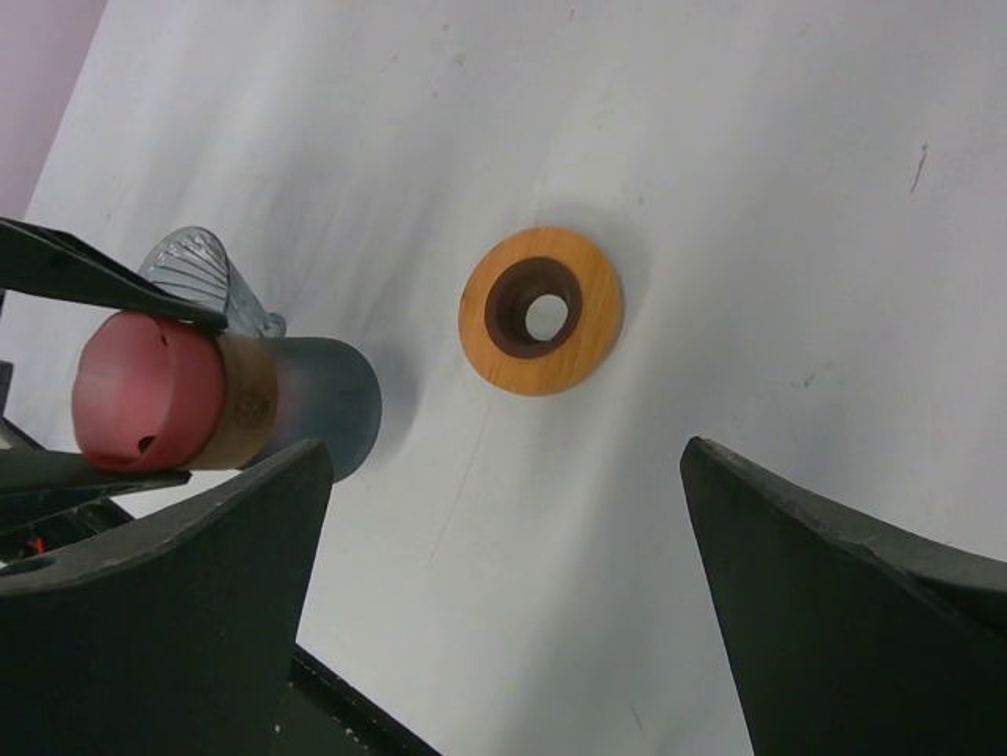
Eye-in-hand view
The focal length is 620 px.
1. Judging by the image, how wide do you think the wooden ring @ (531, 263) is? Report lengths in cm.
9.8 cm
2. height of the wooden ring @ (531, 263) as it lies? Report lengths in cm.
2.4 cm
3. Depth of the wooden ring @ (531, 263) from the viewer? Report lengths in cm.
36.1 cm
